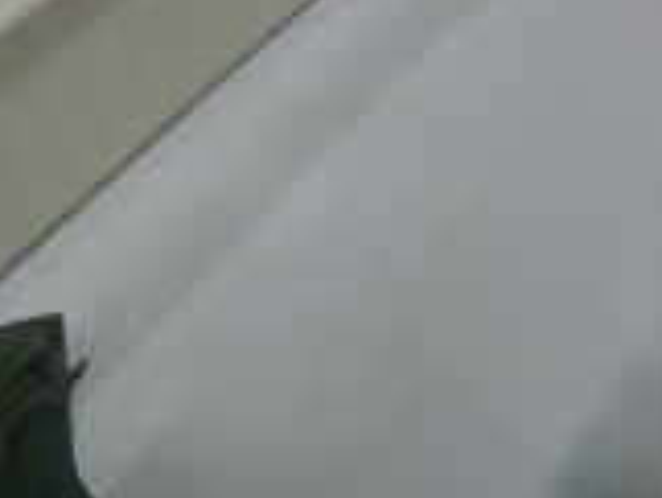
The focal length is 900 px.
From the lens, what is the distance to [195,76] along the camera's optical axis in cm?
14.1

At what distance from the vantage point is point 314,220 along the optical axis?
5.25 inches

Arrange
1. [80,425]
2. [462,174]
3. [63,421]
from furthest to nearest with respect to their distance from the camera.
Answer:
[462,174], [80,425], [63,421]

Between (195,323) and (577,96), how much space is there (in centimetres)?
7.3

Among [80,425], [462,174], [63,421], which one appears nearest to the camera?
[63,421]

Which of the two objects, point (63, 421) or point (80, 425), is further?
point (80, 425)

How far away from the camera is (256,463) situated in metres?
0.111

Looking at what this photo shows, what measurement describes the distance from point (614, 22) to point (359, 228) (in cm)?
6.3

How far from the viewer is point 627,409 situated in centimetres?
11.6

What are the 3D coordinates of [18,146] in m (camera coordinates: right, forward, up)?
(-0.040, 0.114, 0.013)

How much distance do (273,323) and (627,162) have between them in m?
0.061

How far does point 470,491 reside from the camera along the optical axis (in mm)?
109

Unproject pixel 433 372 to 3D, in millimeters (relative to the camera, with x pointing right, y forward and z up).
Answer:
(14, 119, -17)

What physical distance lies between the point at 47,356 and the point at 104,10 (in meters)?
0.050

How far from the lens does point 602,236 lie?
13.3 centimetres

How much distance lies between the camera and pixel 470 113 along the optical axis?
147 mm

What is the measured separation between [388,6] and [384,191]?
1.62 inches

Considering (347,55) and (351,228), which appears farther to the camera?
(347,55)

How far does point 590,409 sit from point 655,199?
1.51 inches

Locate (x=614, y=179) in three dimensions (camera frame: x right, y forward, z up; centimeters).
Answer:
(4.3, 13.9, 1.0)

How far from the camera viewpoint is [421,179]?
13.8 centimetres

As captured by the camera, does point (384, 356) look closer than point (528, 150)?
Yes

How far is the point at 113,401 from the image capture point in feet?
0.378
